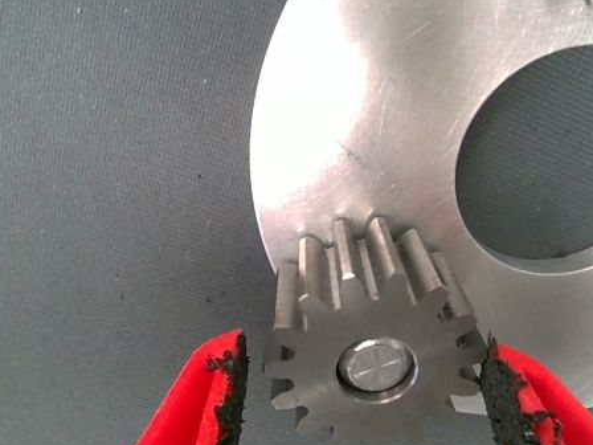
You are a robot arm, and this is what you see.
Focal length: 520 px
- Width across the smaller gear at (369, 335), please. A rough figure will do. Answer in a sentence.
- The smaller gear at (369, 335) measures 0.04 m across.
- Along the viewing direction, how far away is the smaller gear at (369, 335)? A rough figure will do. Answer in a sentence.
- In camera coordinates, the smaller gear at (369, 335) has a depth of 0.09 m.
